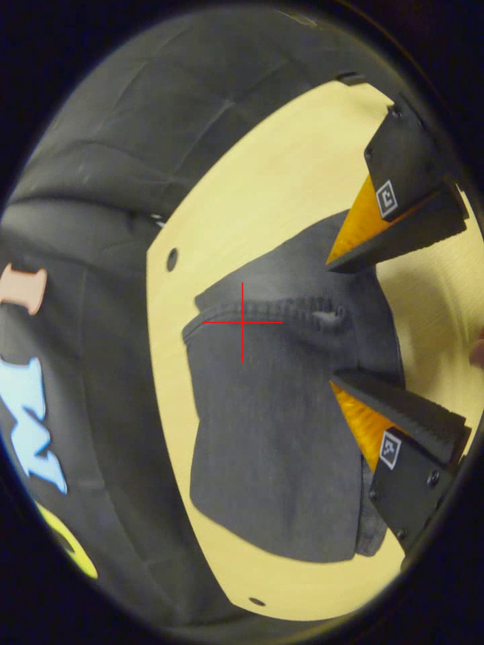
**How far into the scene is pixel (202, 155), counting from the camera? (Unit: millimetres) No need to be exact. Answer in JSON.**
{"value_mm": 568}

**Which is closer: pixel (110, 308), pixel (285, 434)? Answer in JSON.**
{"value": "pixel (285, 434)"}

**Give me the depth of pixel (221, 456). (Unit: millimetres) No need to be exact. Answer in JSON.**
{"value_mm": 209}

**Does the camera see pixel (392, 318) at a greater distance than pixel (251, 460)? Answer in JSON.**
{"value": false}

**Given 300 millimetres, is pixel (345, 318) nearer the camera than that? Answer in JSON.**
{"value": true}

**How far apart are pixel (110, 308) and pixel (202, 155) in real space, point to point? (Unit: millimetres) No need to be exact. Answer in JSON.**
{"value_mm": 599}

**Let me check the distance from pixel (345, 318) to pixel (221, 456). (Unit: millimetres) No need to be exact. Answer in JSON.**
{"value_mm": 206}

